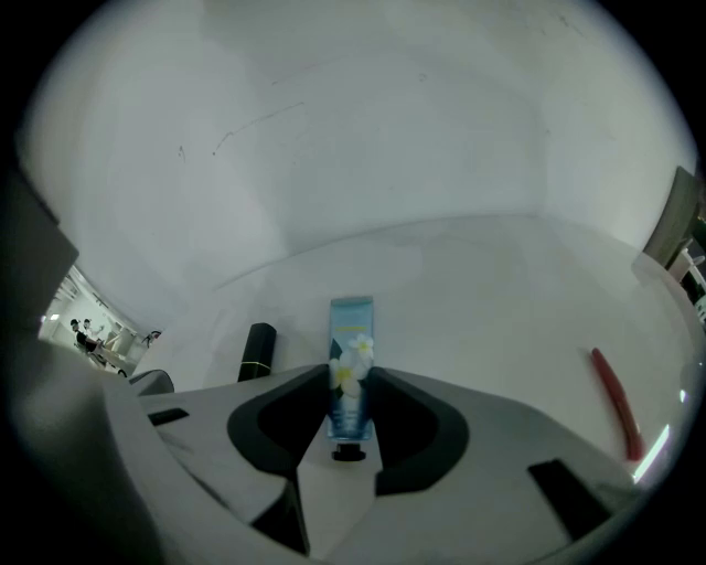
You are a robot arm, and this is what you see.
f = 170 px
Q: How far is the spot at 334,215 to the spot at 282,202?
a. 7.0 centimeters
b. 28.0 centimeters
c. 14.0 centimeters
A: a.
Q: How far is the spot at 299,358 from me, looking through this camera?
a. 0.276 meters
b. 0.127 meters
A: b.
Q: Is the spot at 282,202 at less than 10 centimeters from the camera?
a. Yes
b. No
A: b.
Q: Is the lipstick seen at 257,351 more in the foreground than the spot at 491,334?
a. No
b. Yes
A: a.
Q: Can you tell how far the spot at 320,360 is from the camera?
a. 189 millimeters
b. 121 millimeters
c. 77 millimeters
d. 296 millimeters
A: b.
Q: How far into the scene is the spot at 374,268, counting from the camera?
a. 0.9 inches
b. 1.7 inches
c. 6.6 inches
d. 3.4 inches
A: c.
